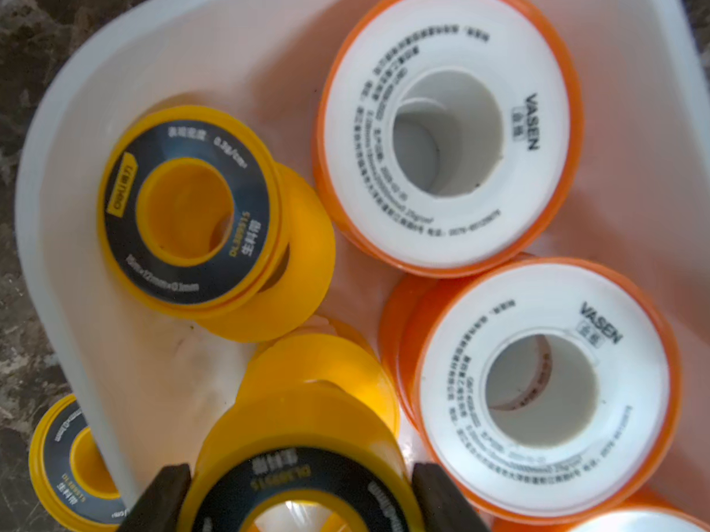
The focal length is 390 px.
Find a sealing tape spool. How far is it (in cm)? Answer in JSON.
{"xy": [482, 102], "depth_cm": 10.6}
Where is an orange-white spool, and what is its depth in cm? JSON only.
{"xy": [548, 466], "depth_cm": 11.2}
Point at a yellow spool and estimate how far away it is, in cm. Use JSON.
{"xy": [297, 444], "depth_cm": 7.7}
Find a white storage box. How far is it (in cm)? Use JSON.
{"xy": [231, 42], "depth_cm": 10.4}
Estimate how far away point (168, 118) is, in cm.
11.1
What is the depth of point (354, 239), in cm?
11.0
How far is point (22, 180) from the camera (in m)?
0.091
